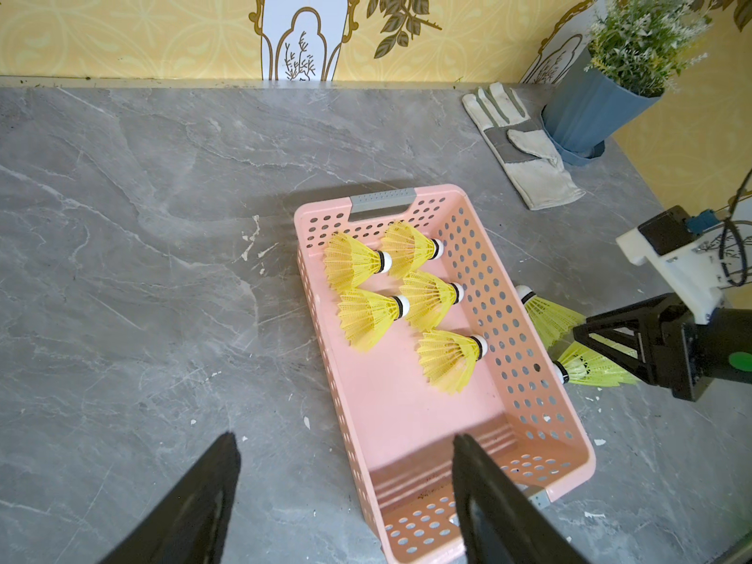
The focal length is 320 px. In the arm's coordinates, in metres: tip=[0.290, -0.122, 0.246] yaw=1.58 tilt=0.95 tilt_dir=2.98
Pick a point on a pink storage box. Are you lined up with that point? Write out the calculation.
Pink storage box: at (414, 420)
Spot straight below the gripper: (284, 443)
Error right in the image ≈ 0.136 m
Error up in the image ≈ 0.019 m
Image right, in the arm's axes = (cos(yaw), sin(yaw)) = (cos(1.58), sin(1.58)) = (-0.009, 1.000)
Image up, in the arm's axes = (-sin(yaw), cos(yaw)) = (-1.000, -0.009)
Move = error right × image right + error up × image up = 0.136 × (-0.009, 1.000) + 0.019 × (-1.000, -0.009) = (-0.020, 0.136) m
New position = tip + move = (0.290, -0.122) + (-0.020, 0.136) = (0.270, 0.014) m
Distance to move = √((-0.020)² + 0.136²) = 0.137 m
Lined up (within 0.02 m)? 0.137 ≥ 0.02, so no
